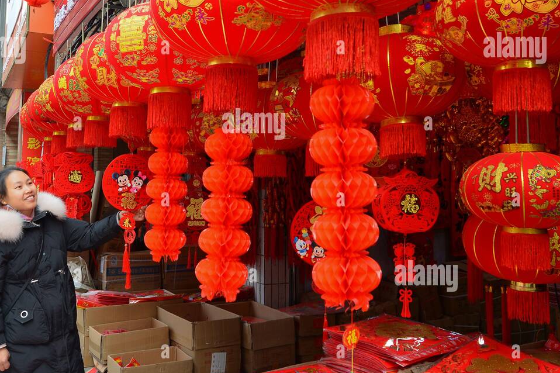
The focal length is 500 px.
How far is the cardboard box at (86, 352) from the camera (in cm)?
453.9
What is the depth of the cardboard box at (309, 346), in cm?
448.8
